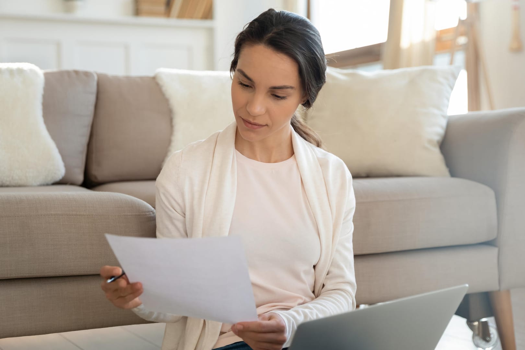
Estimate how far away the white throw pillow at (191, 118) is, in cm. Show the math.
Endpoints: (167, 68), (167, 159)
Physical size ≈ 34.1 cm
Size in pixels = 159 − 68 = 91 px
Focal length ≈ 530 px
Depth = focal length × physical size / size in pixels = 530 × 34.1 / 91 = 198.6 cm
